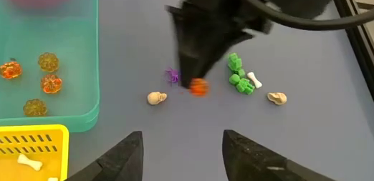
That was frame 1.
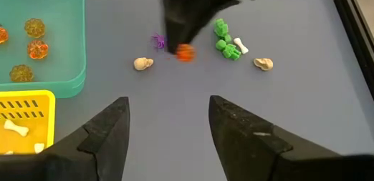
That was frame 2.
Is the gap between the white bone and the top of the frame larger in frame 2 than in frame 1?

no

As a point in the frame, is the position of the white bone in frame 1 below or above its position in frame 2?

below

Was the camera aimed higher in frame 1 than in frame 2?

yes

